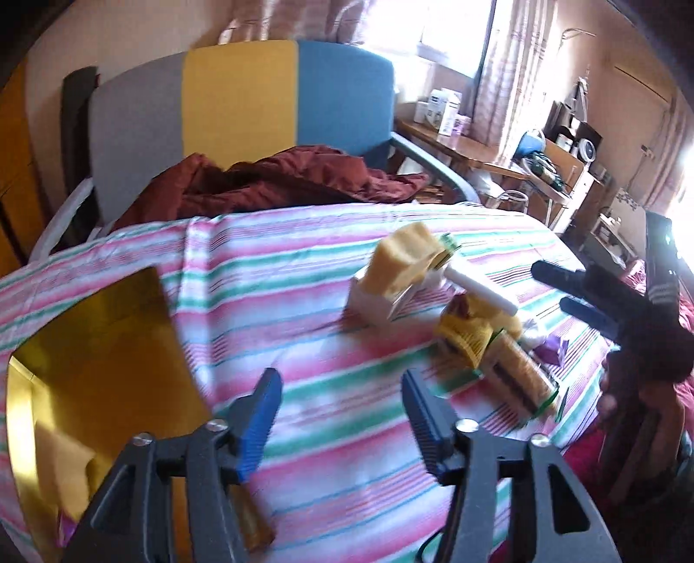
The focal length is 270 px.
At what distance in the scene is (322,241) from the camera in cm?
37.8

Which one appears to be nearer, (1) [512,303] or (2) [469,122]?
(1) [512,303]

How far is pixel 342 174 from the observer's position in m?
0.523

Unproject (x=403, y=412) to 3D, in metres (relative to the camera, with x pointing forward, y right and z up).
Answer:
(0.232, 0.058, -0.104)

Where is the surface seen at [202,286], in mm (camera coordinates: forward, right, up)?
(302, -173, 19)

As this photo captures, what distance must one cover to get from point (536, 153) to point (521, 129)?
0.326 m

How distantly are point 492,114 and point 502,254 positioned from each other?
1.236 m

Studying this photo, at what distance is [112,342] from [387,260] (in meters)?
0.312

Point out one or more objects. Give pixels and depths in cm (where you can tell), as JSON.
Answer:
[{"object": "gold box", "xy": [96, 364]}, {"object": "sponge", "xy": [404, 264], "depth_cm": 21.7}]

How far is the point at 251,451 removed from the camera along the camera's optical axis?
0.072m

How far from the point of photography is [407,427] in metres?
0.222

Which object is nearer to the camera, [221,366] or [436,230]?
[221,366]

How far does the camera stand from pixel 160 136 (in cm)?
58.4

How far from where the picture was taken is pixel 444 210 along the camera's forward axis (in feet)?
1.672

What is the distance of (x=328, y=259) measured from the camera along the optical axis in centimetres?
35.4

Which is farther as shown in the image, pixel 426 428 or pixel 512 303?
pixel 512 303

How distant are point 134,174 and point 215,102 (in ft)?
1.192

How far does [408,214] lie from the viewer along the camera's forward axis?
46.8 cm
